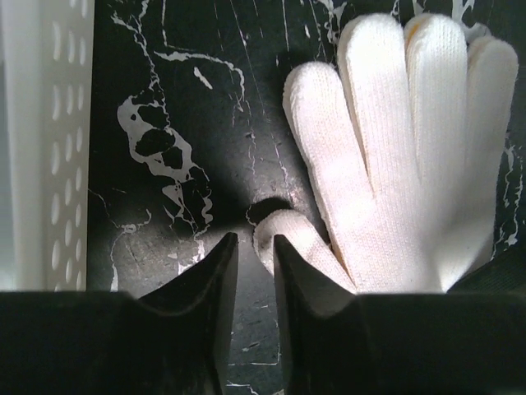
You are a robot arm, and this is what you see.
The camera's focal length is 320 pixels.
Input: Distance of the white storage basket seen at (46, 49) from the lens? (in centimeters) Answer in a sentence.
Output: I'd estimate 7 centimeters.
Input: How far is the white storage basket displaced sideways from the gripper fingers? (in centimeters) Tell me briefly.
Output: Around 5 centimeters left.
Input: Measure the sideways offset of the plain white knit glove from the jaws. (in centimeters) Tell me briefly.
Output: 7 centimeters right, more or less.
